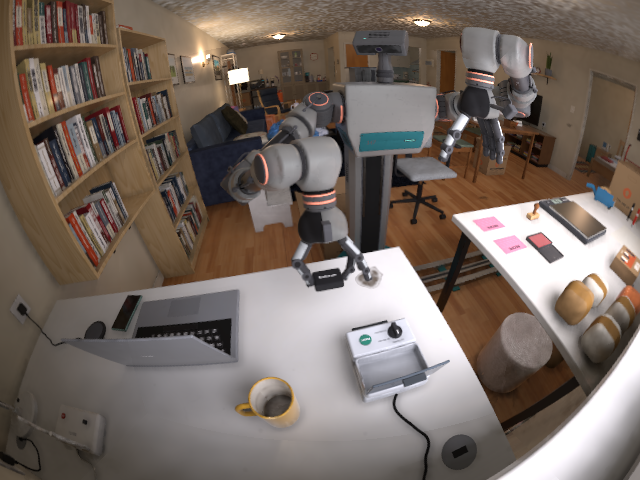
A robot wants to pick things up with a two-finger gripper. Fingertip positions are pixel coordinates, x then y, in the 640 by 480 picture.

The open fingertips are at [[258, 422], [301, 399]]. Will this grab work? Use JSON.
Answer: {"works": true}

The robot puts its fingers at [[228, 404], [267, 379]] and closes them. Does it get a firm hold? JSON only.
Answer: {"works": false, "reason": "slips"}

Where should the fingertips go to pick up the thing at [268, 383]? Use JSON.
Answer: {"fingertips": [[263, 423], [299, 398]]}

